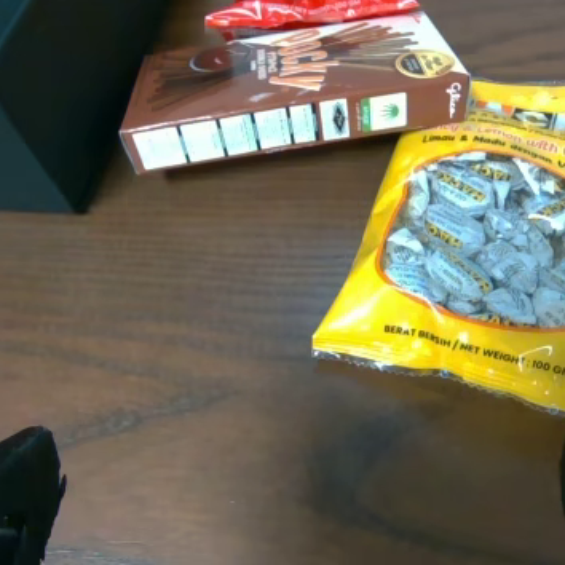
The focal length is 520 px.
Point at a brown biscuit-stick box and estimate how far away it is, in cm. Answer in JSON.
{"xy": [292, 88], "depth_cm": 21.8}
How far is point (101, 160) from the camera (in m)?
0.253
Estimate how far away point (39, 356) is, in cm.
20.6
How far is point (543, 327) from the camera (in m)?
0.171
